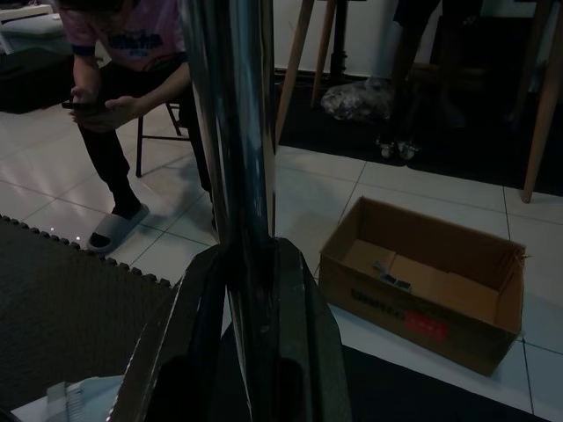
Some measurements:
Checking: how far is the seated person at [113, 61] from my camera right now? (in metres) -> 1.014 m.
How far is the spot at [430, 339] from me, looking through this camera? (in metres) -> 0.778 m.
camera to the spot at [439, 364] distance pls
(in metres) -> 0.780 m.
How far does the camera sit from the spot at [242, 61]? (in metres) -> 0.077 m.
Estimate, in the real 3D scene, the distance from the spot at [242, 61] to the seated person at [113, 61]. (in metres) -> 1.123 m.
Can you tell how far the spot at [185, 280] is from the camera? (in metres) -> 0.086 m.
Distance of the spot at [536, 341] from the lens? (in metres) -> 0.821 m.
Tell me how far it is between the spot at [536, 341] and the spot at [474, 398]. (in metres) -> 0.234 m.
